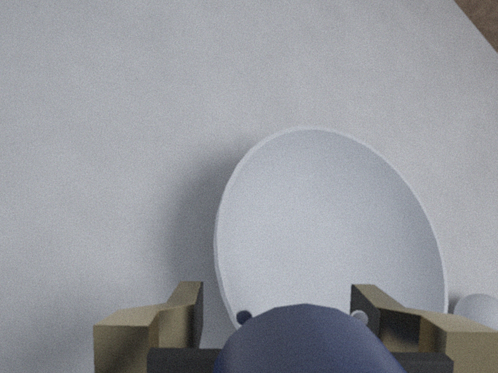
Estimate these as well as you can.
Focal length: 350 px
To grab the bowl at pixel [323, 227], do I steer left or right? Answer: right
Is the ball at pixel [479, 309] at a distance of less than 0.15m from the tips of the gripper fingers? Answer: no
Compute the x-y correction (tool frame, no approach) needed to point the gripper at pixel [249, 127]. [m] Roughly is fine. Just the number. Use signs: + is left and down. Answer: [0.01, -0.09]
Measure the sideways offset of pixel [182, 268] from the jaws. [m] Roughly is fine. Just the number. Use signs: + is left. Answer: 0.05
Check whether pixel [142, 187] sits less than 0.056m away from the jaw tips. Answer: no
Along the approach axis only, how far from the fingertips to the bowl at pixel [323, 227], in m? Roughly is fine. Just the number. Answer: 0.13
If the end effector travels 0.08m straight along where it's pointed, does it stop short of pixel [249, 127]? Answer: yes
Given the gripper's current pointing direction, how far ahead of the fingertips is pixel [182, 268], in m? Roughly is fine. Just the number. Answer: 0.07
